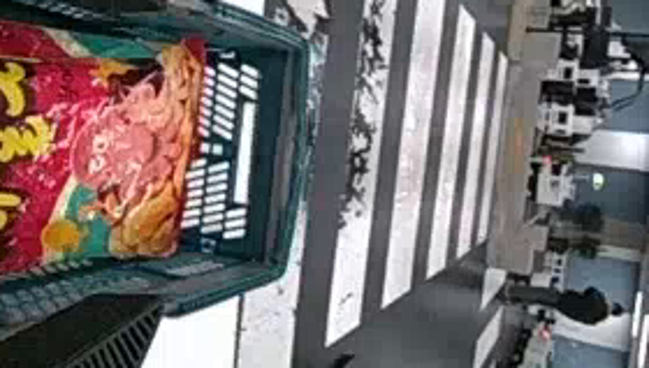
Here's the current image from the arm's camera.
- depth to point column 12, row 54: 27.1cm
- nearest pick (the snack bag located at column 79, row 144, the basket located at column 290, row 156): The snack bag
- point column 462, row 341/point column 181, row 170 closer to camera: Point column 181, row 170
